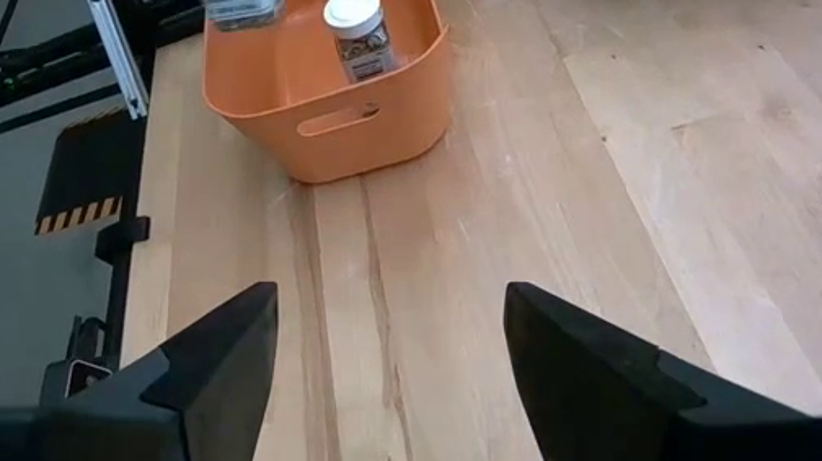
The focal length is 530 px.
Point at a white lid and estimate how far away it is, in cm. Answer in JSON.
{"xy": [351, 7], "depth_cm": 40.0}
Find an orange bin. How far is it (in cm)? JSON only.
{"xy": [380, 132], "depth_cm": 39.7}
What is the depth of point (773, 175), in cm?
34.9
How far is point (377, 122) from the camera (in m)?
0.385
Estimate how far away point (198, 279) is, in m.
0.456
